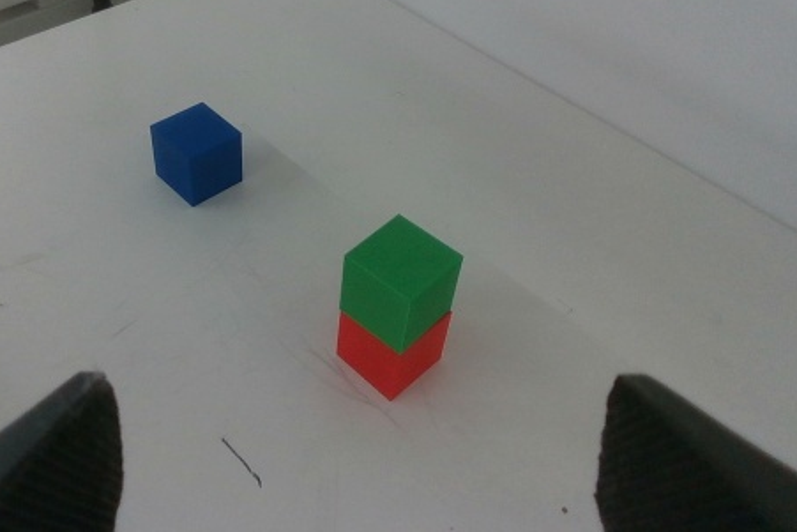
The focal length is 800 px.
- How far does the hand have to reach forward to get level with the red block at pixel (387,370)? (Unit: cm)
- 33.4 centimetres more.
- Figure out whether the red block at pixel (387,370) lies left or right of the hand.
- It's right for the red block at pixel (387,370).
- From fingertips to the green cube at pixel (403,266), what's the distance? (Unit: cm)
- Around 34.2 centimetres to the green cube at pixel (403,266).
